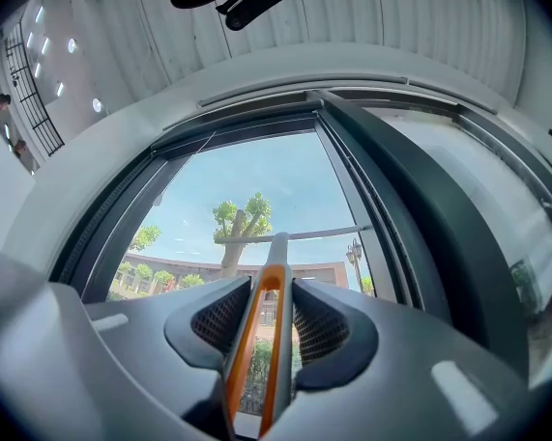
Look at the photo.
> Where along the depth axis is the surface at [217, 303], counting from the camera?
Roughly 6.7 centimeters
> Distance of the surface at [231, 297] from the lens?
Roughly 7.9 centimeters
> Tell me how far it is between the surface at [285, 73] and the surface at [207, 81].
Roughly 66.6 centimeters
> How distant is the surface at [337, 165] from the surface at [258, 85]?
Roughly 109.0 centimeters
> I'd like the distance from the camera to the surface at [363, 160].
Roughly 20.9 centimeters
